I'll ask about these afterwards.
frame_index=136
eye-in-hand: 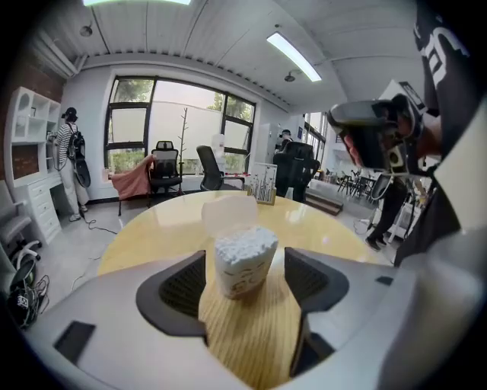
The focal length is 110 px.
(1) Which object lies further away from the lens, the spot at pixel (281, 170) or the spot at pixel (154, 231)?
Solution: the spot at pixel (281, 170)
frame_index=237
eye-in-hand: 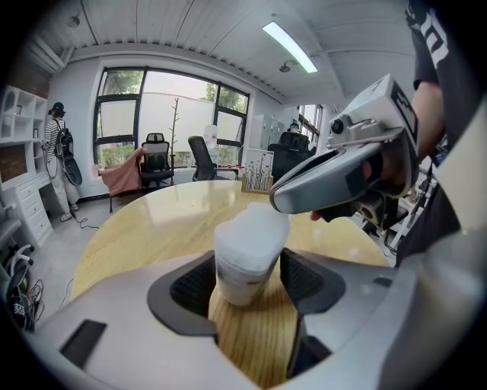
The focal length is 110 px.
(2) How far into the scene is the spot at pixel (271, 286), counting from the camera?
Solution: 0.4 feet
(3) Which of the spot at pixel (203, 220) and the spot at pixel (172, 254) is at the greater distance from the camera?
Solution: the spot at pixel (203, 220)
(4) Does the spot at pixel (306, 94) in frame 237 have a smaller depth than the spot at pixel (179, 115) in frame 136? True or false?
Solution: false
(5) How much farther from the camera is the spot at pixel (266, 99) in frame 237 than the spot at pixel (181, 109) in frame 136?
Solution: 2.6 feet
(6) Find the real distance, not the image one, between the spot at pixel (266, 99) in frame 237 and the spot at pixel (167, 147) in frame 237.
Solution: 9.8 feet
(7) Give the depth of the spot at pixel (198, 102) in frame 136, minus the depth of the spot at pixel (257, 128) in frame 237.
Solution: -1.9 feet
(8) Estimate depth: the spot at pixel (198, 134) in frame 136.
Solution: 8.0 feet
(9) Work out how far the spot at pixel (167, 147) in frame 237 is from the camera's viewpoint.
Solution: 6.1 feet
